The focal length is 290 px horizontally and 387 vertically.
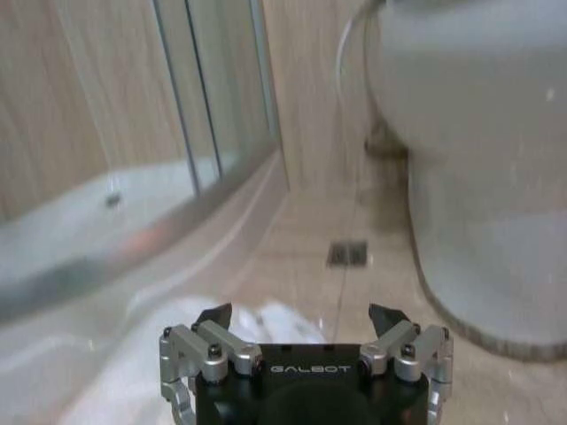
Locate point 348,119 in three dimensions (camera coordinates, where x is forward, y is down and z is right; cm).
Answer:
(97.6, -24.3, 20.7)

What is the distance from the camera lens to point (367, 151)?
3.243 feet

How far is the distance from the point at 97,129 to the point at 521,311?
150.6cm

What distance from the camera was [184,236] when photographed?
65.1 cm

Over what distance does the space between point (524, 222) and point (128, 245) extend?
0.672m

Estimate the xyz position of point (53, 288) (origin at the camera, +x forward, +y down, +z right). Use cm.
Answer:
(54.7, 10.7, -44.9)

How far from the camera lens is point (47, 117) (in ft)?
3.651

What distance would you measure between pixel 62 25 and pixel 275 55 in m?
0.889

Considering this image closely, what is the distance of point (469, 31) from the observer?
0.307 m

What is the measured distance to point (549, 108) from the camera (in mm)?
286

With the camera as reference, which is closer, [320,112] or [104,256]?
[104,256]

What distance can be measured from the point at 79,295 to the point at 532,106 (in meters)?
0.736

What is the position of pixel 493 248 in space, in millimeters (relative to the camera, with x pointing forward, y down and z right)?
(410, 37, 296)

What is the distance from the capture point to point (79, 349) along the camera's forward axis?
0.562 meters

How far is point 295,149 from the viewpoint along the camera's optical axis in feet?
3.490

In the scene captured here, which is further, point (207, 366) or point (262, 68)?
point (262, 68)

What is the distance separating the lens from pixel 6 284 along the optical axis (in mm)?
533

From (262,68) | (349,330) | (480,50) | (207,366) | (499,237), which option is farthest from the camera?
(262,68)

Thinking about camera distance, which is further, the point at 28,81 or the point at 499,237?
the point at 28,81

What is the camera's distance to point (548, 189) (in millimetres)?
345

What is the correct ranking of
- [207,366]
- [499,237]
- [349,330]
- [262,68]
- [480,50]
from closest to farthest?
[207,366] < [480,50] < [499,237] < [349,330] < [262,68]

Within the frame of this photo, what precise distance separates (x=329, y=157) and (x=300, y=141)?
0.366ft

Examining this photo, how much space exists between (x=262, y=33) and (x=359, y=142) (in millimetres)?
421
